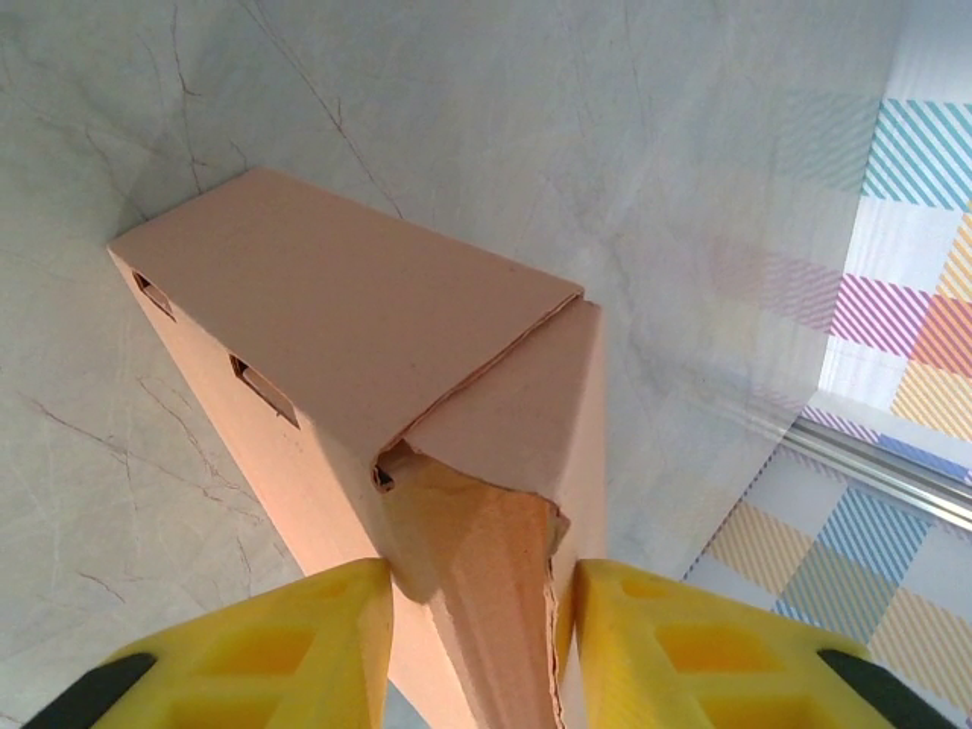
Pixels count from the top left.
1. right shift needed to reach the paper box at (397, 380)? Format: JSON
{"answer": false}
